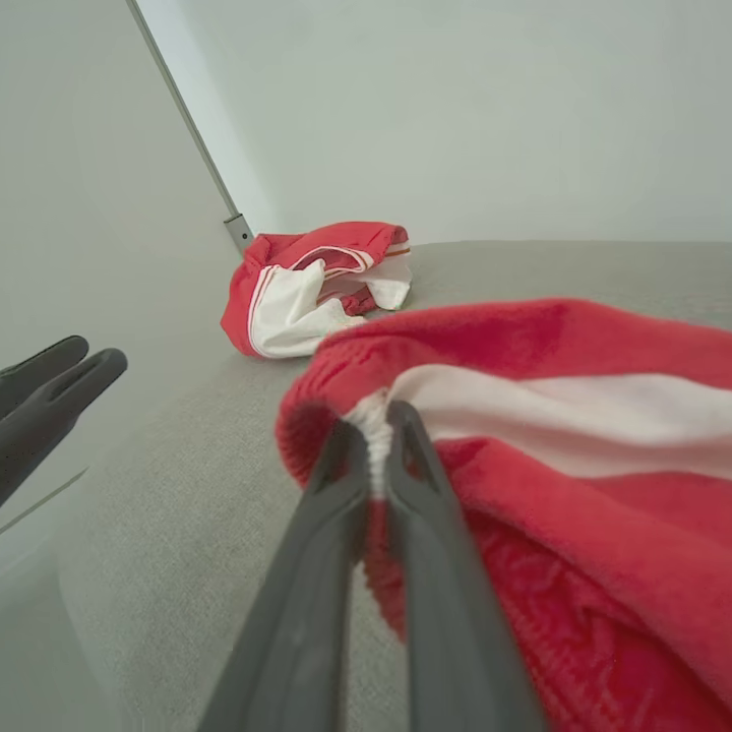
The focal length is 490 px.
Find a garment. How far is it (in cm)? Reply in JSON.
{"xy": [320, 276], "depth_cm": 41.5}
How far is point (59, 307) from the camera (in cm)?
90.3
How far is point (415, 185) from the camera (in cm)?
77.7
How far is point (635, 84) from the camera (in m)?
0.490
